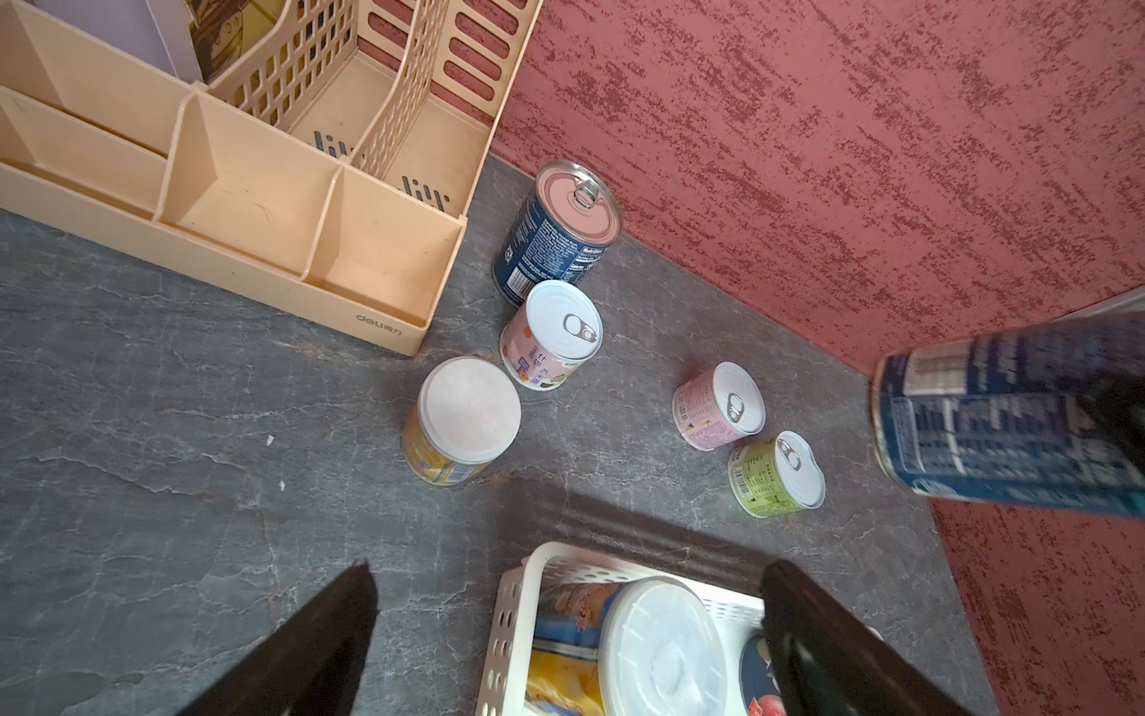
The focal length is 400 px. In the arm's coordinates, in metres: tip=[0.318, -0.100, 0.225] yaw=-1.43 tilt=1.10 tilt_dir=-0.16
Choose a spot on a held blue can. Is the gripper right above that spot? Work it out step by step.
Held blue can: at (1003, 421)
Spot straight below the gripper: (399, 605)
Offset right in the picture ≈ 0.203 m
Offset up in the picture ≈ 0.062 m
Picture right, in the arm's axes = (cos(yaw), sin(yaw)) = (cos(-1.43), sin(-1.43)) = (0.140, -0.990)
Picture up, in the arm's axes = (-sin(yaw), cos(yaw)) = (0.990, 0.140)
Move = offset right · picture right + offset up · picture up = 0.203 · (0.140, -0.990) + 0.062 · (0.990, 0.140) = (0.090, -0.192) m
Goal = tip + move = (0.318, -0.100) + (0.090, -0.192) = (0.408, -0.292) m
Distance to move = √(0.090² + (-0.192)²) = 0.212 m
Lined up (within 0.02 m)? 0.212 ≥ 0.02, so no
